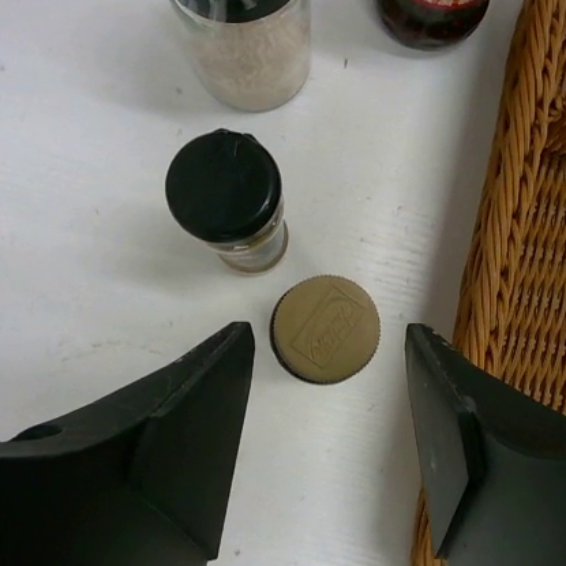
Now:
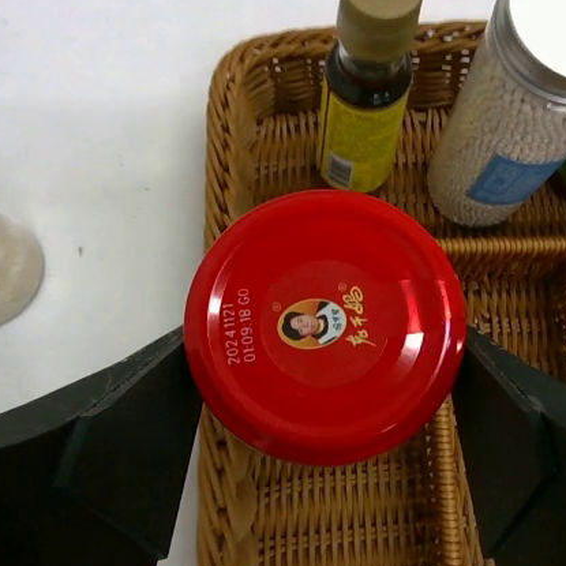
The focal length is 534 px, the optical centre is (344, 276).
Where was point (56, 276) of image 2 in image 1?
[318, 81]
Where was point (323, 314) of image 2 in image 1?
out of view
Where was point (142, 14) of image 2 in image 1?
out of view
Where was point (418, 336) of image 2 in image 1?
moved
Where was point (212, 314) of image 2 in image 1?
moved
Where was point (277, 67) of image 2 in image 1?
out of view
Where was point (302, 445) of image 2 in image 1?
moved
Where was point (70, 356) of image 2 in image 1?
[318, 162]
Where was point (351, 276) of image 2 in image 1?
out of view
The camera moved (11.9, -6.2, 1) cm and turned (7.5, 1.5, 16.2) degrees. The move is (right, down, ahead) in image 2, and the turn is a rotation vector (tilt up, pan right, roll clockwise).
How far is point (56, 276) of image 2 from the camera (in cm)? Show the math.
In image 1: (318, 81)
Lens distortion: small
Corrected for the turn = (318, 81) rotated by (-7.5, -1.5, -16.2) degrees = (263, 172)
Shift in x = 263 - 56 = 207 px
Pixels from centre = 263 - 344 = -81 px
Depth = (focal length × move right - pixels from centre × move ahead) / shift = (534 × 11.9 - (-81) × 1) / 207 = (6354.6 - (-81)) / 207 = 6435.6 / 207 = 31.1 cm
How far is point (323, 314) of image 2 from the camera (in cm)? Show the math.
In image 1: out of view, so can't triangulate
Depth ≈ 12.5 cm
